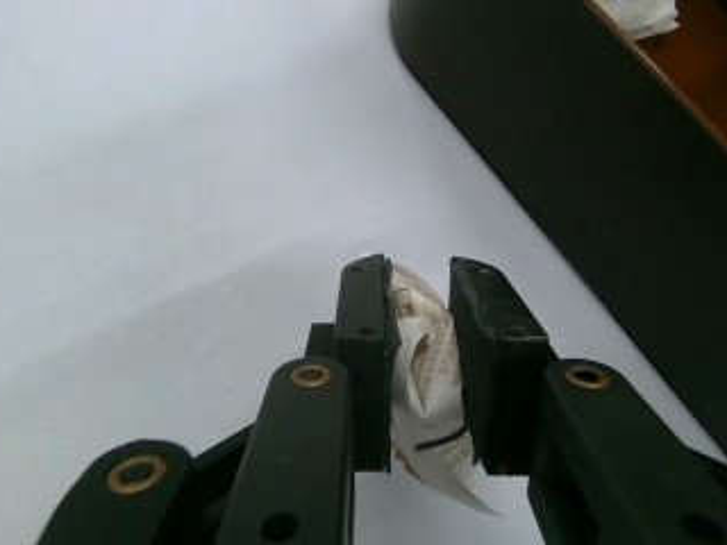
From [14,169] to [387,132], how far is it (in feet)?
0.355

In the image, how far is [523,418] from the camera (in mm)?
77

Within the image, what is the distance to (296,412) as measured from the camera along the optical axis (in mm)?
64

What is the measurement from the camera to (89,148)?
0.145 metres

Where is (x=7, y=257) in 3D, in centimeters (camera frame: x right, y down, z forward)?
(-9.4, -0.4, 13.2)

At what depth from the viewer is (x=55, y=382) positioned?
0.124m

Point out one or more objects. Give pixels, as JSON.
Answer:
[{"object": "small white packet", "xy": [423, 375]}]

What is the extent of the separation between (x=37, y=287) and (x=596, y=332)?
155mm

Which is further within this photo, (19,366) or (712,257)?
(19,366)

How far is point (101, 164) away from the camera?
14.3 cm

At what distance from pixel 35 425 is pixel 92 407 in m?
0.013

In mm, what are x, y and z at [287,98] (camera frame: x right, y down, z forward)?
(-24, -55, 157)

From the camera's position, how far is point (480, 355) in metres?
0.079

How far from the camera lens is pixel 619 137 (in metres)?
0.109

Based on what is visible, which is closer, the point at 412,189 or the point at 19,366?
the point at 19,366

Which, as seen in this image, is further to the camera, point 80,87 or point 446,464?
point 80,87

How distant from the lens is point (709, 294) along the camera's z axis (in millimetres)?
109

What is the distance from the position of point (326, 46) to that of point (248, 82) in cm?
2.9
